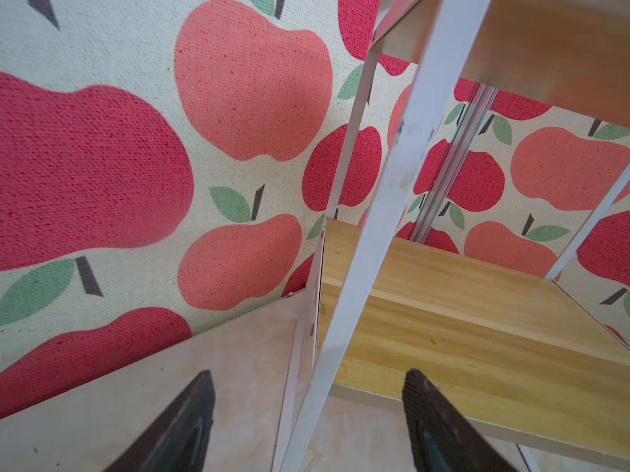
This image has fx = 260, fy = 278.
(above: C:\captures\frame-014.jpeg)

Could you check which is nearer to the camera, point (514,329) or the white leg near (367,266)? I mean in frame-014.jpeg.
The white leg near (367,266).

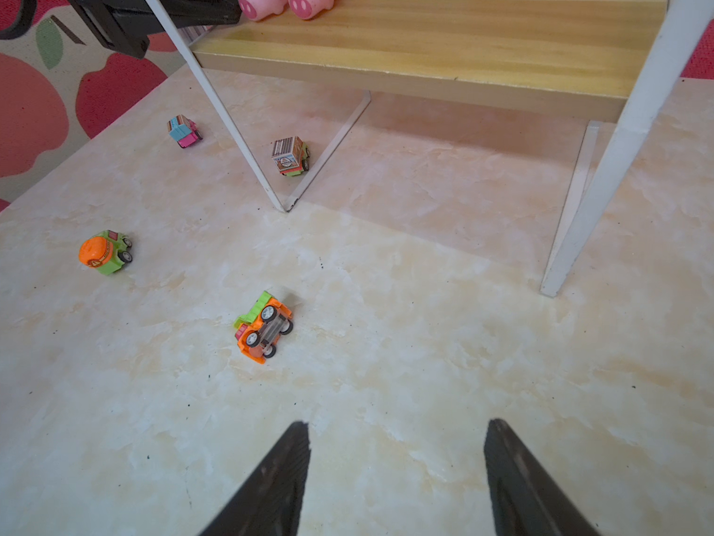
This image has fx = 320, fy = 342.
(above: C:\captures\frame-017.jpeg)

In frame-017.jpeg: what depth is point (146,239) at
~41.0 cm.

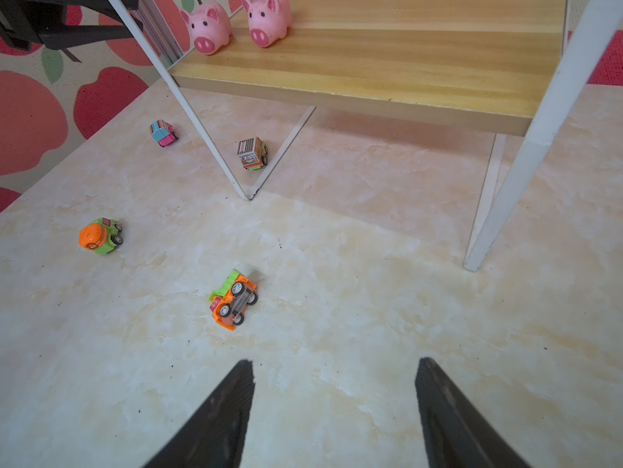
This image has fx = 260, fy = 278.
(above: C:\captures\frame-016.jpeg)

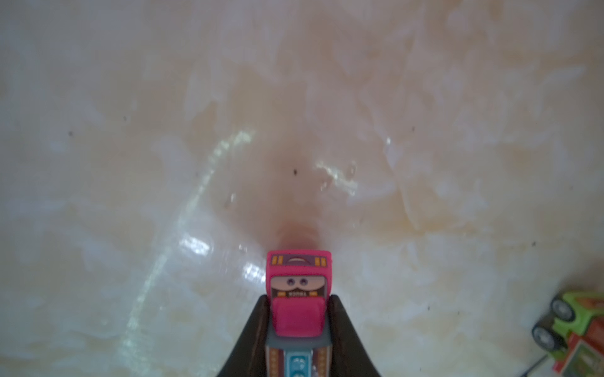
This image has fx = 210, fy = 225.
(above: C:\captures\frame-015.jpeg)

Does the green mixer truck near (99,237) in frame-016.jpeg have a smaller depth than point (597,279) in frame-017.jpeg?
No.

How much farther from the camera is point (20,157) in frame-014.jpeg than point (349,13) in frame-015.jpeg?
9.4 cm.

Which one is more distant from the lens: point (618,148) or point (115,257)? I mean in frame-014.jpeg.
Point (618,148).

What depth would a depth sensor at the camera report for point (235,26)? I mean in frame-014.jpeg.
~22.7 cm.

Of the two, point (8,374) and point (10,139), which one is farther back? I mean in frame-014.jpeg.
Point (8,374).

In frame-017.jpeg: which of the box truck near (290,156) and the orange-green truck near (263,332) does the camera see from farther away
The box truck.

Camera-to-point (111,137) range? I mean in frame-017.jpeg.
~56.5 cm.

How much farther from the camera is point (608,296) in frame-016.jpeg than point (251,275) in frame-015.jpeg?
9.2 cm.

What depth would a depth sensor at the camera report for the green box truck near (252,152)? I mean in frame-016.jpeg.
~35.9 cm.

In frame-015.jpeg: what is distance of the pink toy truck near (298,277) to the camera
~7.3 cm.

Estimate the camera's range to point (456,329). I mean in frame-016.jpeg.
~22.5 cm.

